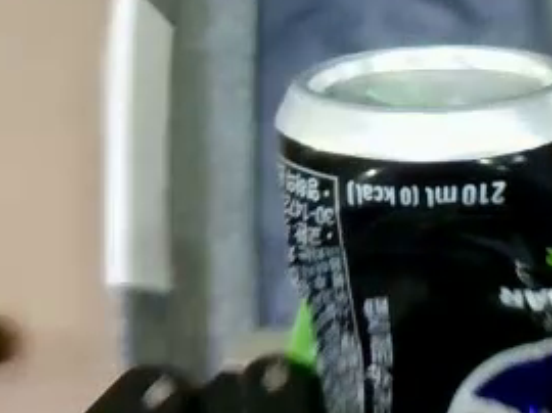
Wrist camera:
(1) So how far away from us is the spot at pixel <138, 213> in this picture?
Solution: 0.304 m.
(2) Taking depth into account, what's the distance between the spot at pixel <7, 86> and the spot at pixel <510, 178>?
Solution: 0.380 m.
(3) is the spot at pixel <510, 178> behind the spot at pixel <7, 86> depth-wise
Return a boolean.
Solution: False
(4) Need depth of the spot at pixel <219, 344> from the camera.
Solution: 0.340 m.
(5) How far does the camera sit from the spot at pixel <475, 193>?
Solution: 0.101 m.
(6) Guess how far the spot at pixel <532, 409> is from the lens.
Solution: 0.110 m.
